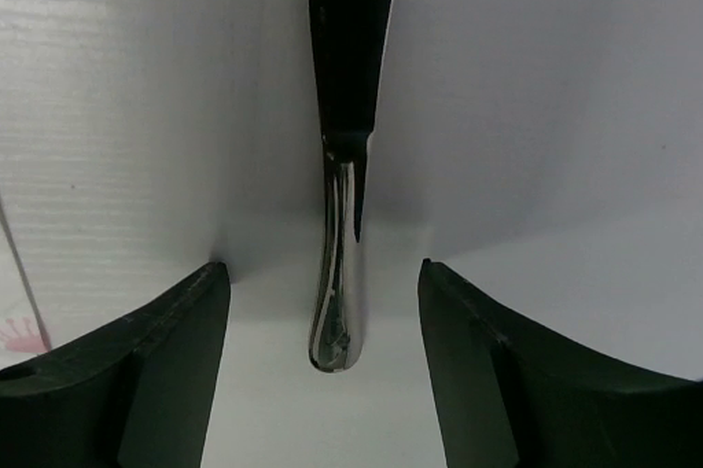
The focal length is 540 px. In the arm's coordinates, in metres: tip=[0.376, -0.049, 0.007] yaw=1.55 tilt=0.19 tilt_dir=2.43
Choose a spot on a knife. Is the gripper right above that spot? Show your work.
Knife: pixel (348, 146)
Going straight down, the gripper lands at: (320, 272)
Error right in the picture ≈ 0.006 m
Error up in the picture ≈ 0.043 m
Picture right, in the arm's axes = (cos(yaw), sin(yaw)) = (cos(1.55), sin(1.55)) = (0.021, 1.000)
Picture up, in the arm's axes = (-sin(yaw), cos(yaw)) = (-1.000, 0.021)
Move = error right * picture right + error up * picture up = 0.006 * (0.021, 1.000) + 0.043 * (-1.000, 0.021) = (-0.043, 0.007) m
Goal = tip + move = (0.376, -0.049) + (-0.043, 0.007) = (0.333, -0.042) m
Length of the move = sqrt((-0.043)^2 + 0.007^2) = 0.044 m
Lined up (within 0.02 m)? 0.044 >= 0.02, so no
